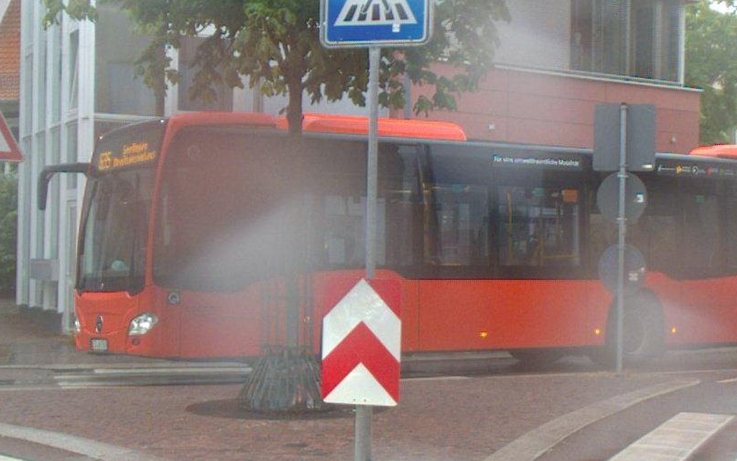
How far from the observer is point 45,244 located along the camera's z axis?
2630 cm

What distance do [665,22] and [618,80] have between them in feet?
6.25

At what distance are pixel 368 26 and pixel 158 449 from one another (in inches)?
130

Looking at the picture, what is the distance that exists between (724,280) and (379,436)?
34.7 feet

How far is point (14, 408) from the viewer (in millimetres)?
13573

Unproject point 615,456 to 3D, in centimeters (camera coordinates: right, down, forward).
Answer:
(179, 156, 1053)

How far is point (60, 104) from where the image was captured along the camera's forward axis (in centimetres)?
2522

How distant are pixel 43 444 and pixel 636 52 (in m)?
20.0

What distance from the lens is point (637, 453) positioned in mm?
10905

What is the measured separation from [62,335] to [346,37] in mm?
15030

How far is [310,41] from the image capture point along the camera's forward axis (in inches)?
480

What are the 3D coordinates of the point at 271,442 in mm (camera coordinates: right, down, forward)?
(-741, 1534, 11093)

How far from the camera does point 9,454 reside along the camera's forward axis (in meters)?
10.7

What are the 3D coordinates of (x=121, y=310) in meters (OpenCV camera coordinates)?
(-2.84, 0.88, 16.93)

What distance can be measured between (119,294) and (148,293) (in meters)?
0.76

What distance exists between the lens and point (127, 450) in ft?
35.2

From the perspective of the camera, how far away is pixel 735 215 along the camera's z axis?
21648 mm

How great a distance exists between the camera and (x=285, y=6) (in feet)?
40.4
